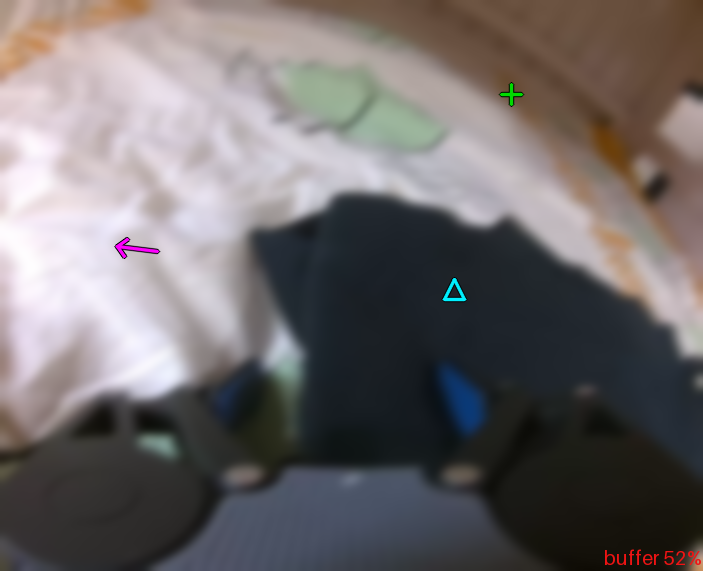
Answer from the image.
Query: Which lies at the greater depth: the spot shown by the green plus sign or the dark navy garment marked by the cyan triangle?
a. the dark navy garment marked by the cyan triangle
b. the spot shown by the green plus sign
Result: b.
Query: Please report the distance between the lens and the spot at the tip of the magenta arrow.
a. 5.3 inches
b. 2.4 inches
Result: a.
